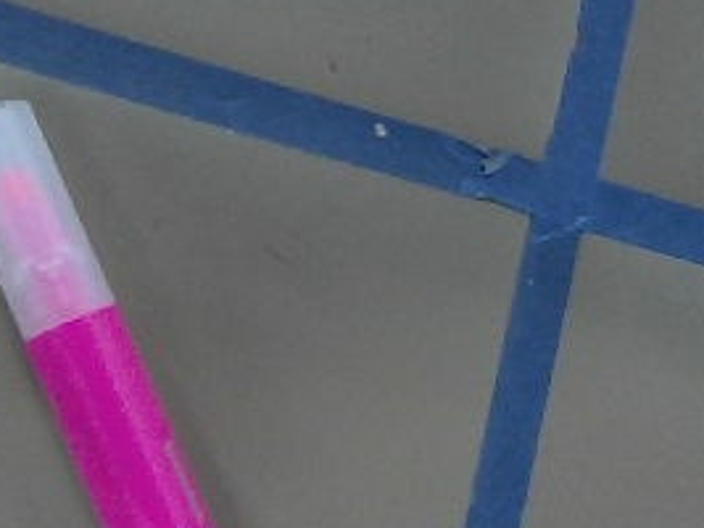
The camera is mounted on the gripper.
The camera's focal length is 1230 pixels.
The estimated distance from the surface at column 417, row 209 to the surface at column 497, row 479 is 48 mm.
In this image, the depth of the surface at column 46, row 426 is roughly 194 mm.
By my estimate, the surface at column 497, row 479 is 210 mm from the camera.
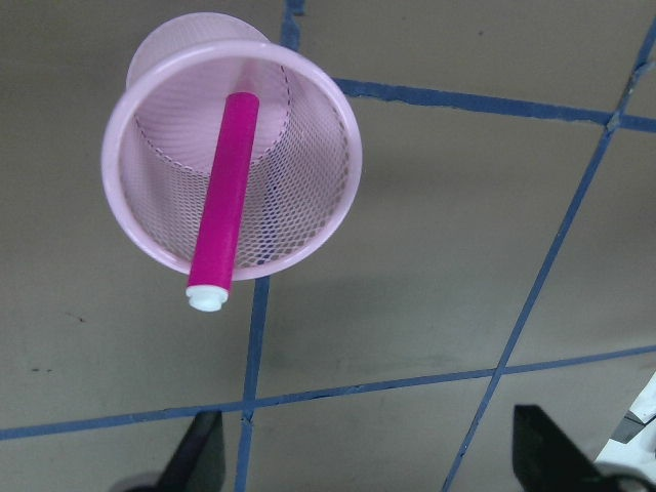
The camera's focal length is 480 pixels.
The estimated distance from the surface at column 308, row 39 to the surface at column 413, row 403 is 327 mm.
In this image, the depth of the surface at column 149, row 111 is roughly 232 mm.
By my estimate, the surface at column 31, row 384 is 301 mm from the camera.
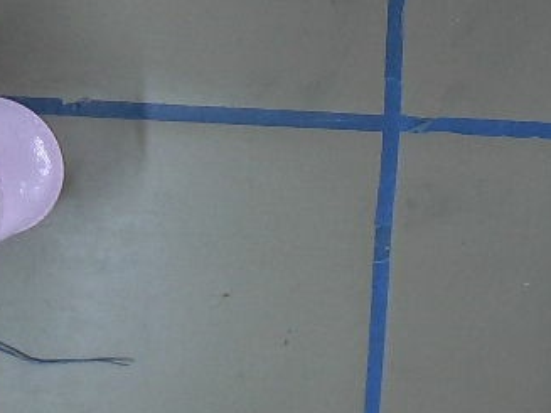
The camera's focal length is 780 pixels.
The estimated distance from the surface at column 514, row 309 to the surface at column 455, row 49 is 163 mm.
In this image, the depth of the surface at column 378, row 391 is roughly 491 mm.
By my estimate, the surface at column 477, row 273 is 470 mm from the camera.
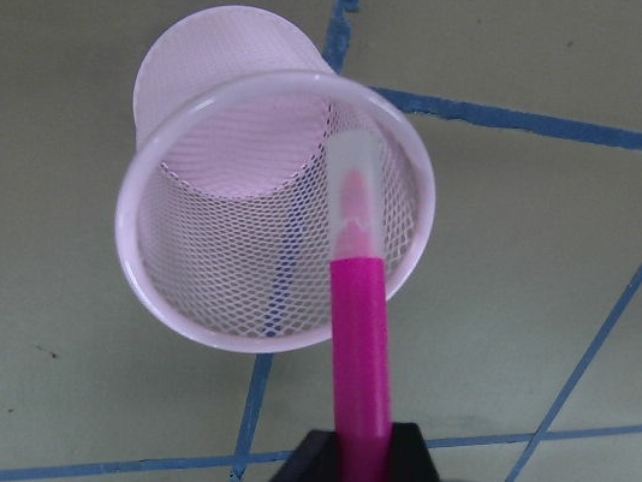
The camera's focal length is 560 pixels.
The estimated distance from the surface at column 183, row 33 to the surface at column 29, row 430 is 230 mm.
In this image, the depth of the surface at column 299, row 88 is roughly 136 mm.
By my estimate, the surface at column 183, row 33 is 202 mm from the camera.
